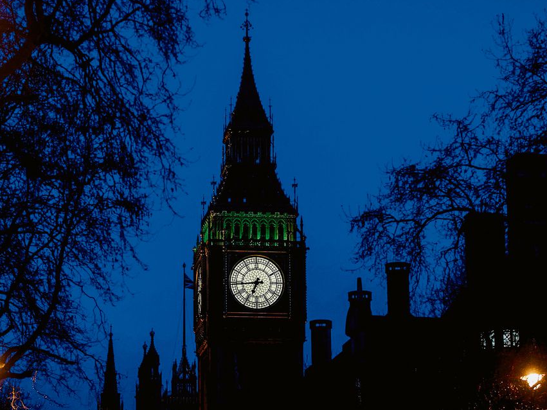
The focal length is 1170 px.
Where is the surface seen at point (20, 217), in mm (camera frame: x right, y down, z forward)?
(-3934, 195, 18152)

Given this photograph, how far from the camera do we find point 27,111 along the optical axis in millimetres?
15333

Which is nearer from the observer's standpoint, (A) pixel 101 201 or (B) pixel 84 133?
(B) pixel 84 133

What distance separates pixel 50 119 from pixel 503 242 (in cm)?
1057

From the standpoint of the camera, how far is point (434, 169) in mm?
20471

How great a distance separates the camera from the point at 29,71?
14219 millimetres

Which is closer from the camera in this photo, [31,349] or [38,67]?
[38,67]

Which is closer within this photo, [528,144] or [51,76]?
[51,76]

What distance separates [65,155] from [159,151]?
1286 mm

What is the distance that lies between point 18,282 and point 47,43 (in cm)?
523

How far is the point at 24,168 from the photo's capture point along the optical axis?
16066 mm

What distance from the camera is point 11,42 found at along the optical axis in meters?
14.2

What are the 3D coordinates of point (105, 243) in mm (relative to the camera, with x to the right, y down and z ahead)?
(-2498, 570, 17389)

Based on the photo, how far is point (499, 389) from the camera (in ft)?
106

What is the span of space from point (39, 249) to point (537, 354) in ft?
38.3

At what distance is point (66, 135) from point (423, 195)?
7949mm

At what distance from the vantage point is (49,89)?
14.2 metres

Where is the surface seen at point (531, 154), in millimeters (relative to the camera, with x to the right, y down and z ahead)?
(4326, -847, 19754)

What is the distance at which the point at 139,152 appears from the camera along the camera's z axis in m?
14.0

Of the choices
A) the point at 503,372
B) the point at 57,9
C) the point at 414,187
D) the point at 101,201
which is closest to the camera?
the point at 57,9

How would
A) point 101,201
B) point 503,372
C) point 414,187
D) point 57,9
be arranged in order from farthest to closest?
point 503,372
point 414,187
point 101,201
point 57,9

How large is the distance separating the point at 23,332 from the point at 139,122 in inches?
256

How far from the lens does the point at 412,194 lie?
813 inches
